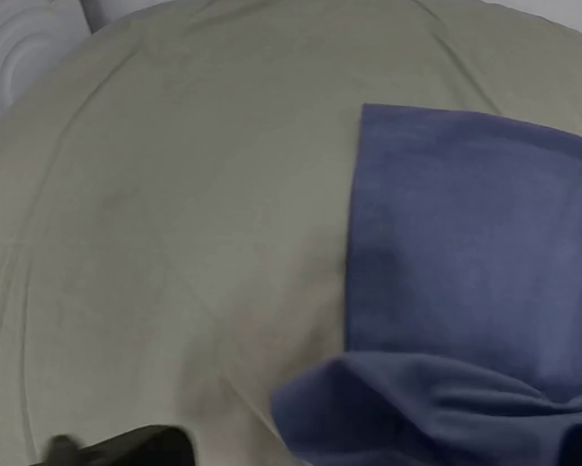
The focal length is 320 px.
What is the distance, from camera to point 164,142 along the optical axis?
251 millimetres

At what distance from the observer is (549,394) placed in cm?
9.7

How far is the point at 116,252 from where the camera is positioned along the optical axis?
0.184 metres

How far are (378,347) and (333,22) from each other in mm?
503

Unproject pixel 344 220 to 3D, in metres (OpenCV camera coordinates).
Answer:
(0.029, -0.007, 0.175)

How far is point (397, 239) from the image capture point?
0.533 feet

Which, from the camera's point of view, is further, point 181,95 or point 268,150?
point 181,95

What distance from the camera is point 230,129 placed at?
0.814ft

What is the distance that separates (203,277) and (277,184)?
2.90 inches

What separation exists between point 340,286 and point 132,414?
11.8 centimetres

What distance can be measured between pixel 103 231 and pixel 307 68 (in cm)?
24.8

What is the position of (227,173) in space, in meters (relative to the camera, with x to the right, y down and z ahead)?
(-0.044, -0.040, 0.213)

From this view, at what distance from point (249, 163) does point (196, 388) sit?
0.144m

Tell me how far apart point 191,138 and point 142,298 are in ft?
0.452

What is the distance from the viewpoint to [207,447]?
0.112 meters

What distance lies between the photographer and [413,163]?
201 millimetres

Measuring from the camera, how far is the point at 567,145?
0.210m

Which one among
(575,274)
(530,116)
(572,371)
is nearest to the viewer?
(572,371)

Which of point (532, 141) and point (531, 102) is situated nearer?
point (532, 141)

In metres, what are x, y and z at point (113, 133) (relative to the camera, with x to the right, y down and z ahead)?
(-0.176, -0.097, 0.280)

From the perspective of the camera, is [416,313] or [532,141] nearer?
[416,313]

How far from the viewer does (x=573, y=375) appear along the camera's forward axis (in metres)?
0.099

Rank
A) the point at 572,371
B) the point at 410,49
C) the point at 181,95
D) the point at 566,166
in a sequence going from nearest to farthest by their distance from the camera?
the point at 572,371 → the point at 566,166 → the point at 181,95 → the point at 410,49
